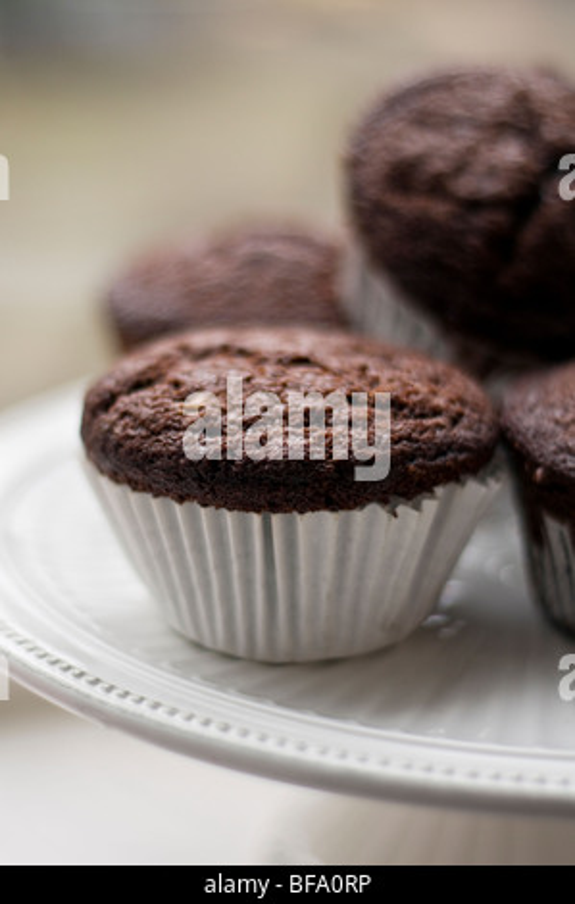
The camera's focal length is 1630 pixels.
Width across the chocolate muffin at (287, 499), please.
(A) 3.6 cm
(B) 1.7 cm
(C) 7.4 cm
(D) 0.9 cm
C
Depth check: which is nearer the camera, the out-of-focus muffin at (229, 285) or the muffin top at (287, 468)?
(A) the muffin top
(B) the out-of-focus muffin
A
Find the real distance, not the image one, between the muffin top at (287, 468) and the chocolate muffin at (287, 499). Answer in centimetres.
0.6 cm
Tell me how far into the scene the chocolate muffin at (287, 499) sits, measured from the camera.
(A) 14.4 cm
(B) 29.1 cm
B
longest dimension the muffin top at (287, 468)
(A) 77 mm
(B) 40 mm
A
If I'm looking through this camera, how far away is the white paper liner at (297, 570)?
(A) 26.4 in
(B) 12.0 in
B
